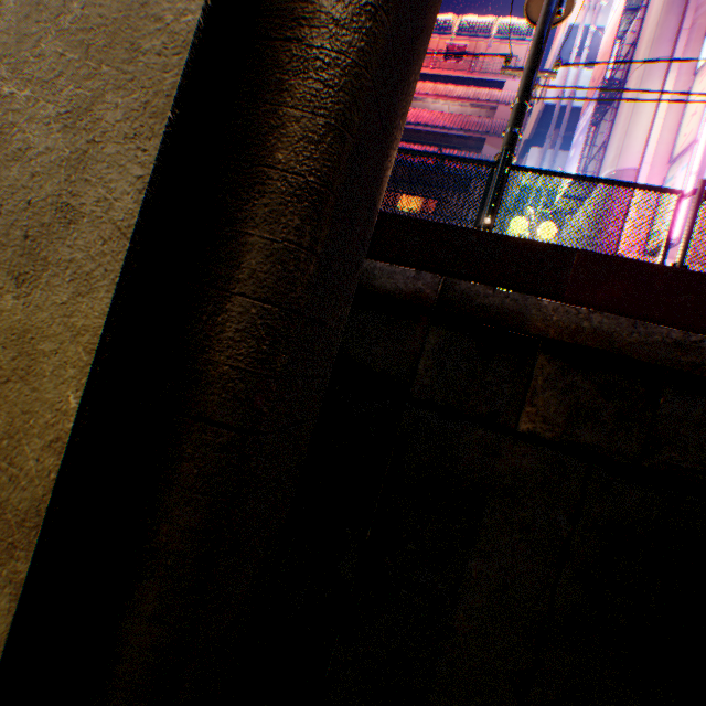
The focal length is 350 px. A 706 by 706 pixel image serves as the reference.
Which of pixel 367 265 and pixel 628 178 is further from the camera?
pixel 628 178

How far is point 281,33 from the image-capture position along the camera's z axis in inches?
87.2

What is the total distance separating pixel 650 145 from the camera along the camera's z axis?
13148 mm

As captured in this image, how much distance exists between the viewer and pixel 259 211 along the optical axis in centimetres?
216

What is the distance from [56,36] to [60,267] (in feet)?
4.67

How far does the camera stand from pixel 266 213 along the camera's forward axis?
7.06 ft

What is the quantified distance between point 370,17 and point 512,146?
3.51m

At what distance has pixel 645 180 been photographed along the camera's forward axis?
13.4 meters

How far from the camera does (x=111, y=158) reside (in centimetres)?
194

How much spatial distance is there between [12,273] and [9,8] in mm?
1724

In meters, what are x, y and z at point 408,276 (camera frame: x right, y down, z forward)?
(0.64, -0.88, 4.07)

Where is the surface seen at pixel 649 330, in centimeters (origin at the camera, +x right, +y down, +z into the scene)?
(295, -22, 351)

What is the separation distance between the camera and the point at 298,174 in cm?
215

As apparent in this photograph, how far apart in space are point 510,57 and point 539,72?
66cm

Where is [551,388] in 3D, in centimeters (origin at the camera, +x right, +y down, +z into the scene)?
(213, 39, 380)

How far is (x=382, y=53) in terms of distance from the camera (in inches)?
91.7

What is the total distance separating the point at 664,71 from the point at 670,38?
52.9 inches

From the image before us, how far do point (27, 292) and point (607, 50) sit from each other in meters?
23.3

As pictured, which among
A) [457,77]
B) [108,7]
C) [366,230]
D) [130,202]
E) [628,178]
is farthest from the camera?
[457,77]

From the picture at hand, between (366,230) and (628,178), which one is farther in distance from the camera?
(628,178)

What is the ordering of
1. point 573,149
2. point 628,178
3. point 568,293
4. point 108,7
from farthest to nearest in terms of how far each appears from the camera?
point 573,149 → point 628,178 → point 568,293 → point 108,7

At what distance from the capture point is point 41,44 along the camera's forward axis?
2129 millimetres

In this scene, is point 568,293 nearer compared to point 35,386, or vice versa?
point 35,386
